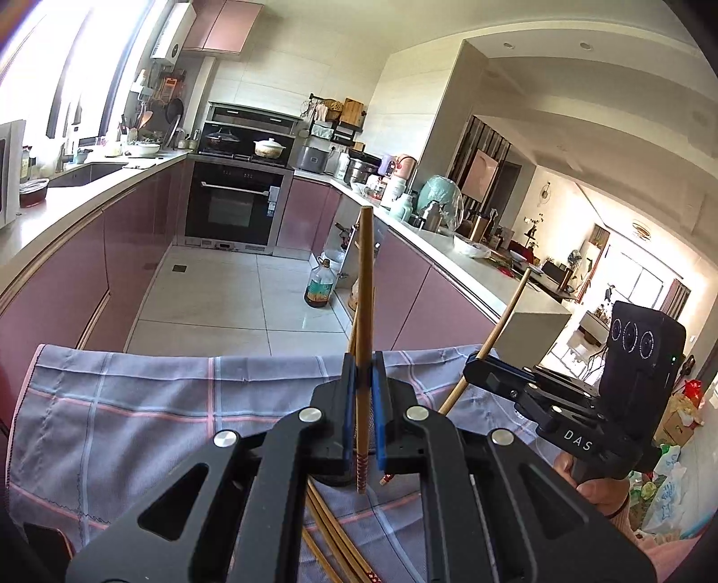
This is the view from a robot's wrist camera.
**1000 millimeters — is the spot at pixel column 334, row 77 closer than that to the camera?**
no

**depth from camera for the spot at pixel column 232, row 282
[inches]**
About 72.6 inches from the camera.

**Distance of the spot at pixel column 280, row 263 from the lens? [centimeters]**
About 233.9 centimeters from the camera.

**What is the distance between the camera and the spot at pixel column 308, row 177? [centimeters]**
Approximately 210.6 centimeters.

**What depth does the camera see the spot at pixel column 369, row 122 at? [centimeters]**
I'd estimate 239.9 centimeters.

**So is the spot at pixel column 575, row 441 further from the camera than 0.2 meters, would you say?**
no

